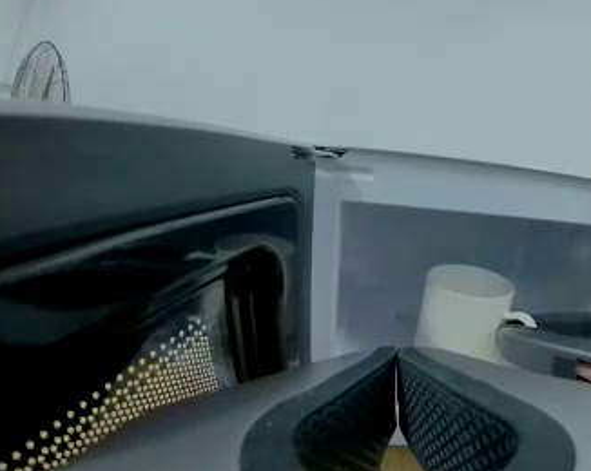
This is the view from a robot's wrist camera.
camera depth of pixel (406, 310): 34 centimeters
pixel (274, 20) distance from viewpoint: 54 centimeters
pixel (406, 274) range from camera: 41 centimeters
line length pixel (406, 274) to pixel (394, 182): 31 centimeters
pixel (410, 330) vs pixel (303, 332) closest: Pixel (303, 332)
pixel (546, 192) distance from viewpoint: 11 centimeters
straight-line distance pixel (406, 310) to pixel (410, 330): 5 centimeters
